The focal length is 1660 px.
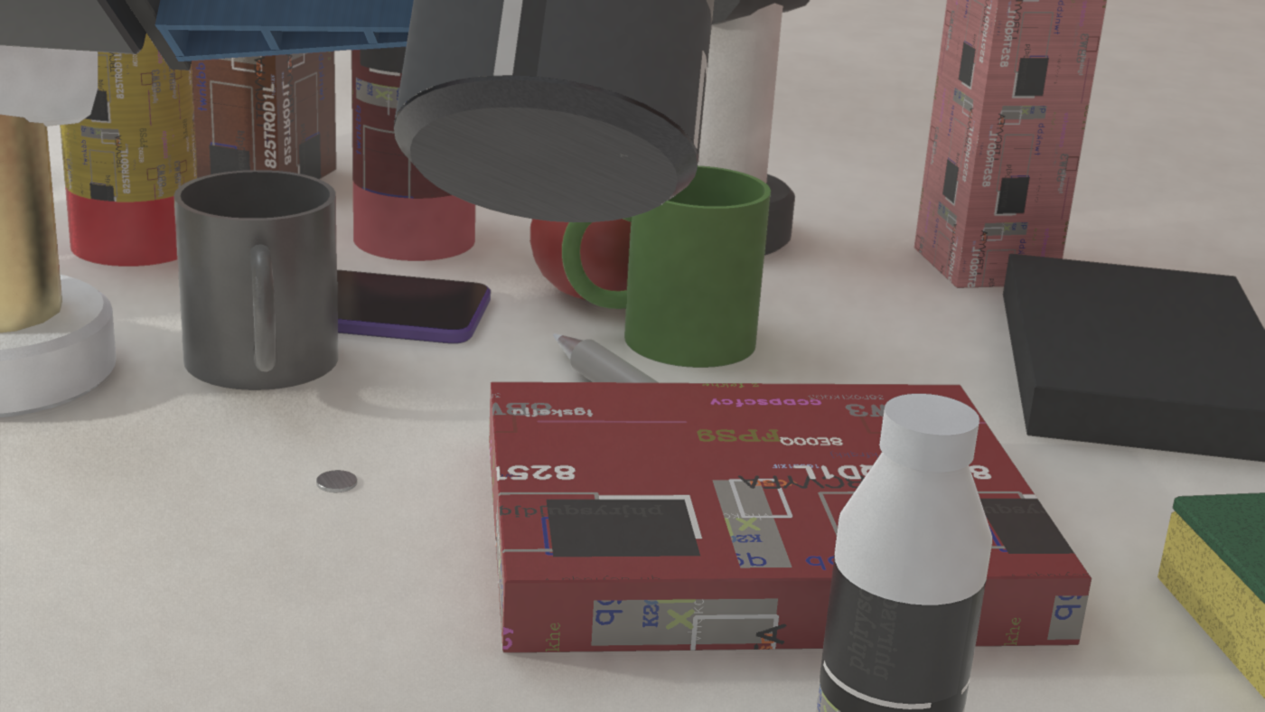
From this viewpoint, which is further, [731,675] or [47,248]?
[47,248]

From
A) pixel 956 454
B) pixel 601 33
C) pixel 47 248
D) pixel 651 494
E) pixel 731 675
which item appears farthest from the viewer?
pixel 47 248

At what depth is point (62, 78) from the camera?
0.761 m

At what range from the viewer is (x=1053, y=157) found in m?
0.999

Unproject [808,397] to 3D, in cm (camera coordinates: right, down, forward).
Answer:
(8.3, 1.9, 78.7)

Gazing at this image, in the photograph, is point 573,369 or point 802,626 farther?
point 573,369

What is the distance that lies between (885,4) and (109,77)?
3.496 ft

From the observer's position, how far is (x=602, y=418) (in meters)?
0.753

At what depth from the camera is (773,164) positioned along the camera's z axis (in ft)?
4.058

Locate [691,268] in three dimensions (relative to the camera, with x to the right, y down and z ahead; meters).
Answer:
(0.031, -0.045, 0.868)

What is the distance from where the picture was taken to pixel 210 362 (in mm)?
832

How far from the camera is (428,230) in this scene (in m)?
1.006

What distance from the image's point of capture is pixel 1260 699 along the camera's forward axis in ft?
2.085

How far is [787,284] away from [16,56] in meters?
0.466

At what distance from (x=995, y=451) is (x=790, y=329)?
222mm

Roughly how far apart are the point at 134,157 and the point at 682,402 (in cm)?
38.1

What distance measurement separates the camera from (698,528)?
0.667m
